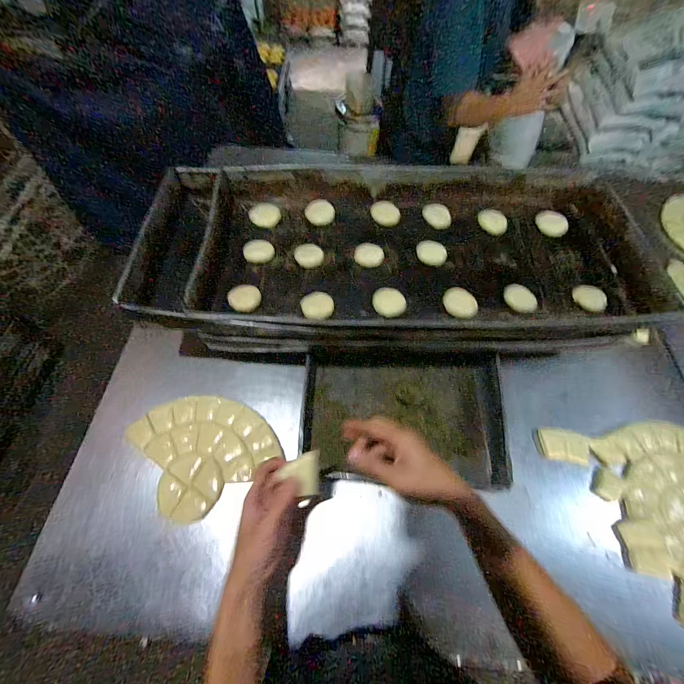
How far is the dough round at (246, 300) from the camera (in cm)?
55.5
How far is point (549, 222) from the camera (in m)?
0.660
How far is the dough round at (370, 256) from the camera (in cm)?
60.1
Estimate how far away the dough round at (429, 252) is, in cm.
60.9
